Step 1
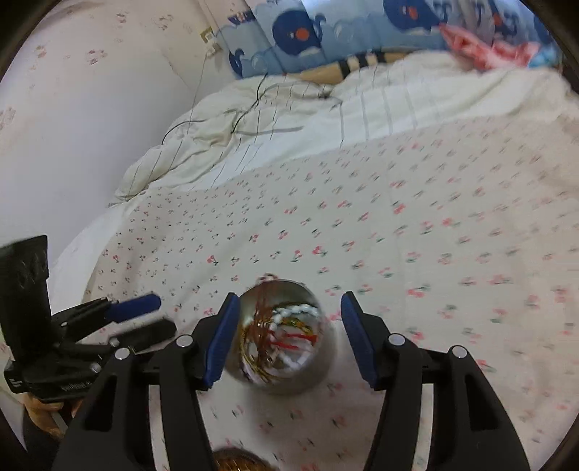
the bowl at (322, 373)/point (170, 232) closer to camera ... The bowl at (322, 373).
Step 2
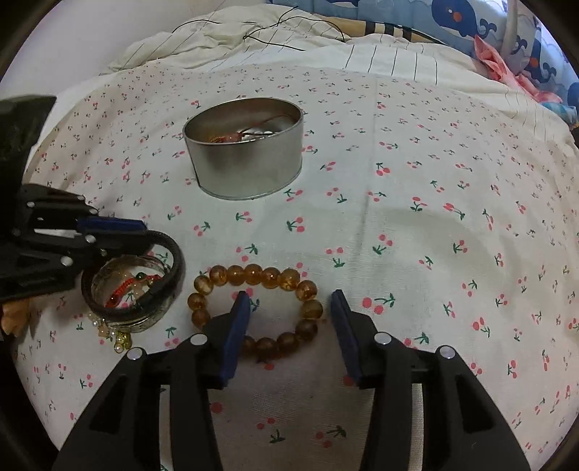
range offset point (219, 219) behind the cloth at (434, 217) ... 2.7 cm.
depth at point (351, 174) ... 16.4 cm.
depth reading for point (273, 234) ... 14.3 cm.
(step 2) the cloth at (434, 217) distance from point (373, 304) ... 7.5 cm.
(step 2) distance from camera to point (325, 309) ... 11.4 cm.
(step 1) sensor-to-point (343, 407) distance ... 13.5 cm.
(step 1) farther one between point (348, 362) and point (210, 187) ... Point (210, 187).
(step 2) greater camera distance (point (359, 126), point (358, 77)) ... Point (358, 77).
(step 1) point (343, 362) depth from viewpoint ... 16.4 cm.
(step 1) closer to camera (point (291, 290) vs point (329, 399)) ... Point (329, 399).
